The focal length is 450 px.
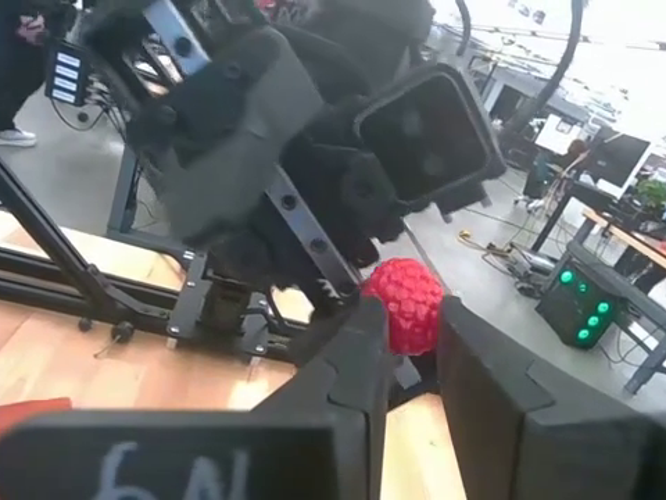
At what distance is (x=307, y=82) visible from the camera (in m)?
0.15

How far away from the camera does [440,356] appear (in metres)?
0.09

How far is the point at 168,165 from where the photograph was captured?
0.15 meters

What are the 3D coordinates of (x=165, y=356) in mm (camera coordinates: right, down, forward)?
(-199, 127, 551)

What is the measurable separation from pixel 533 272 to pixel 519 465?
4.15 m

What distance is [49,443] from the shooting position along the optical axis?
36mm

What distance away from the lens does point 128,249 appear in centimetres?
70.2

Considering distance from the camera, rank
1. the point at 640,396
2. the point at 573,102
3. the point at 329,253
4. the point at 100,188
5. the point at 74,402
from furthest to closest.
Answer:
the point at 573,102
the point at 640,396
the point at 100,188
the point at 74,402
the point at 329,253

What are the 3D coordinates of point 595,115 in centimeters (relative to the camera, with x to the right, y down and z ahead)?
(259.4, -132.0, 426.8)

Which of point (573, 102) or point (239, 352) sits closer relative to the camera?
point (239, 352)

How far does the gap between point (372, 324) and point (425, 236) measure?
3900mm

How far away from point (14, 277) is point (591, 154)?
410.6 centimetres

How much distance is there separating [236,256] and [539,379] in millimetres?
153

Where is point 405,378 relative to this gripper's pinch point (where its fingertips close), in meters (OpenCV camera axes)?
(0.015, 0.039, 0.089)

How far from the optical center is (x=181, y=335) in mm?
560

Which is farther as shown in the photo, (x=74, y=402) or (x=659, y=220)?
(x=659, y=220)

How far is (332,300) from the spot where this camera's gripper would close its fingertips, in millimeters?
92

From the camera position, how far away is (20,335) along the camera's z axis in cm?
50.0

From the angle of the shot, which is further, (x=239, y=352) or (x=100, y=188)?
(x=100, y=188)

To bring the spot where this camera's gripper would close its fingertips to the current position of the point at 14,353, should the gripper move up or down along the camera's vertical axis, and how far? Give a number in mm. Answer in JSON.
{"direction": "down", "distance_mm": 88}

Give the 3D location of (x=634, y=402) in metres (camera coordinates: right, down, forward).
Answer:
(1.881, 0.948, 2.684)

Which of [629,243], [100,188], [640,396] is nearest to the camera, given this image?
[100,188]

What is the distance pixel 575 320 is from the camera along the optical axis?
307.9cm

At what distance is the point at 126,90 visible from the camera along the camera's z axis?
158mm

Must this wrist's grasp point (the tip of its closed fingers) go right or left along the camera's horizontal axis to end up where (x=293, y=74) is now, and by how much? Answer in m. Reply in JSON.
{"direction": "left", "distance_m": 0.030}

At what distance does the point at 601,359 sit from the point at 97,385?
3.40 metres

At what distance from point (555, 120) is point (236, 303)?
14.955ft
